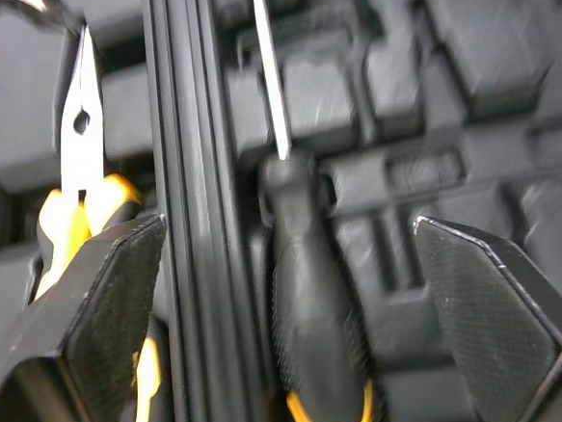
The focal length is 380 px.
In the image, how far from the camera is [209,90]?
0.396 ft

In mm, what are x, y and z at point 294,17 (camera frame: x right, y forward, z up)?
(5, 127, 65)

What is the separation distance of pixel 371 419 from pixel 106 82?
13.7 cm

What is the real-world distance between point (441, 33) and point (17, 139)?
147 mm

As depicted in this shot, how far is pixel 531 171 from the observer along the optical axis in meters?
0.10

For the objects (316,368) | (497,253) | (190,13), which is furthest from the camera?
(190,13)

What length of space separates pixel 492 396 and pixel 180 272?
0.08 m

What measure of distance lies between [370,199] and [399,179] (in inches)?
0.45

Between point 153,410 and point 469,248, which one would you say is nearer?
point 469,248

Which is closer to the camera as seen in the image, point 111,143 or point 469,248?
point 469,248

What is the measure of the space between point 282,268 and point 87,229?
0.229ft

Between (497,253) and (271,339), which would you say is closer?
(497,253)

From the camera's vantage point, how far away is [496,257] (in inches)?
2.65

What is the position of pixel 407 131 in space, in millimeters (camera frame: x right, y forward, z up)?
(39, 116, 25)

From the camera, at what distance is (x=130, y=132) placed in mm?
126

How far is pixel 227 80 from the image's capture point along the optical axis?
0.12m

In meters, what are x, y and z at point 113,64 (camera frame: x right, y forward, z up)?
(-0.062, 0.139, 0.054)

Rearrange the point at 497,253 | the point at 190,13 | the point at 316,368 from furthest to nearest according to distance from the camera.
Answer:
the point at 190,13
the point at 316,368
the point at 497,253

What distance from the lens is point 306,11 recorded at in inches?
4.95

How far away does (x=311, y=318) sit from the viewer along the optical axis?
0.10m

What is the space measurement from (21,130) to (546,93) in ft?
0.57

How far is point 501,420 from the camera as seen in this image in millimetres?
66

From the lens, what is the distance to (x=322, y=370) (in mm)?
97
